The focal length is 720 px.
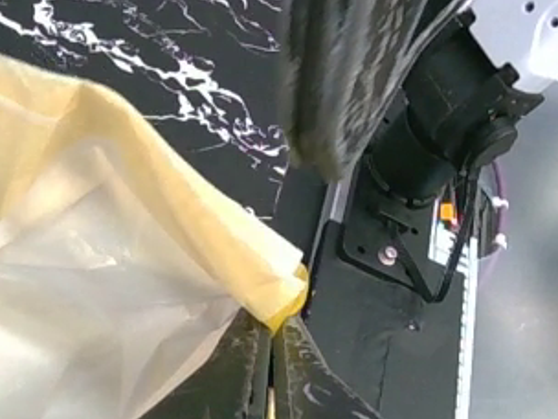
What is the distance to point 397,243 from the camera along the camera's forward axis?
1.740 feet

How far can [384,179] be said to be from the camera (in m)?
0.549

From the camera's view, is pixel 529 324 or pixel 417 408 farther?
pixel 529 324

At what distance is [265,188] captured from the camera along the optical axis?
20.59 inches

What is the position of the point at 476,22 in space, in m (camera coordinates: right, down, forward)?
(0.126, -0.119, 0.459)

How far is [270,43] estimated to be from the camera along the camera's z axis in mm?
614

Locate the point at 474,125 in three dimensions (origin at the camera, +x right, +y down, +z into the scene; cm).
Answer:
(12.8, -5.5, 46.9)

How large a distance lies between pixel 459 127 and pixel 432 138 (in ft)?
0.114

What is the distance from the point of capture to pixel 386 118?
0.602 m

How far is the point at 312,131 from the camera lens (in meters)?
0.114

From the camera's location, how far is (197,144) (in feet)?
1.704

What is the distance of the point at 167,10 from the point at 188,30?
2.4 cm

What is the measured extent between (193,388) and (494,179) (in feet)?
1.893

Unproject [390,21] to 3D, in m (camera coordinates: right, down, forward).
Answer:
(0.018, -0.030, 0.116)

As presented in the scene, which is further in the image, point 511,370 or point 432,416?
point 511,370

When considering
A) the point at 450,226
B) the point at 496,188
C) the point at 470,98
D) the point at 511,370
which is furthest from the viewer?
the point at 496,188

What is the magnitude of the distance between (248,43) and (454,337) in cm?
29.0

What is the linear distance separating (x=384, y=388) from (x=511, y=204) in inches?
9.55

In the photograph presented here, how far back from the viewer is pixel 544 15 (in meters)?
0.429

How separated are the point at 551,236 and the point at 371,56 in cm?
56.2

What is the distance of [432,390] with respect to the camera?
1.576ft

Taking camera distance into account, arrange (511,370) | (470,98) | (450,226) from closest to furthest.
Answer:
(470,98) < (511,370) < (450,226)
